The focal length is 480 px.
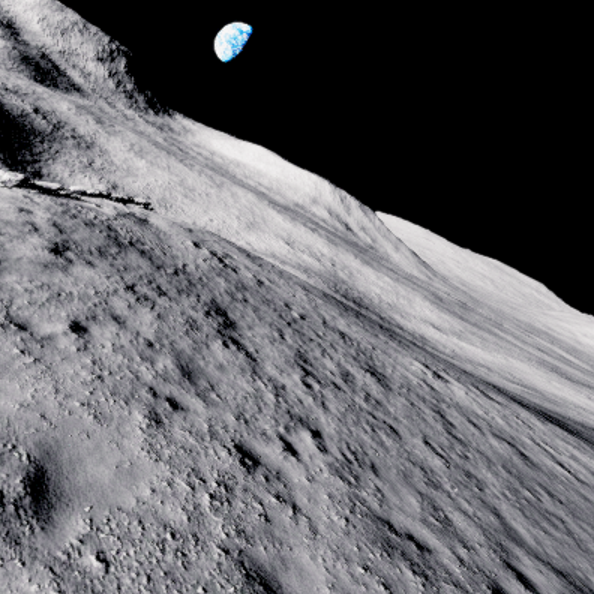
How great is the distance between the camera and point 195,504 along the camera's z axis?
5.75m

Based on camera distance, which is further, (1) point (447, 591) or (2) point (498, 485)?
(2) point (498, 485)

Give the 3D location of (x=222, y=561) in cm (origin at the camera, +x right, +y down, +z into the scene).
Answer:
(-78, 271, 520)

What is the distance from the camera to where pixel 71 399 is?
6.32 m

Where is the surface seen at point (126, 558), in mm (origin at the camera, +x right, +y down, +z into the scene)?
(-1594, 2408, 4613)

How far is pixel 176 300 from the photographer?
40.2 ft

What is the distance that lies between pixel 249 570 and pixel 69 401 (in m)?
3.06

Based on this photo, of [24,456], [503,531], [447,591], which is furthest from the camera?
[503,531]

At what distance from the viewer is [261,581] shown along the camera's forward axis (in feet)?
17.2

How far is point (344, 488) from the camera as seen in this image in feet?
25.8

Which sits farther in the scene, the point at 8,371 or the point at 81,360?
the point at 81,360

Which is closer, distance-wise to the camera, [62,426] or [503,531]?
[62,426]

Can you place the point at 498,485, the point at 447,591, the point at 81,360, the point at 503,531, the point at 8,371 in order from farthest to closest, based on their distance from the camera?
the point at 498,485 > the point at 503,531 > the point at 81,360 > the point at 447,591 > the point at 8,371

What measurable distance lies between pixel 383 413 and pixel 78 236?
9.56 metres

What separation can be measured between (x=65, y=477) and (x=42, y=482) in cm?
24

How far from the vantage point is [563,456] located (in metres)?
17.4

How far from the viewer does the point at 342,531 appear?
6.78 m

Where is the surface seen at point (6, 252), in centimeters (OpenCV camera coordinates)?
(-610, -94, 969)

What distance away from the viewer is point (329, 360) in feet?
46.1

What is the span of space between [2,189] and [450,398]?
17.1 meters

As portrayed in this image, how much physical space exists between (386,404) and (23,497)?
381 inches

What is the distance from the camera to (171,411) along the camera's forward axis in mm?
7307

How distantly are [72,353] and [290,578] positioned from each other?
4.46m
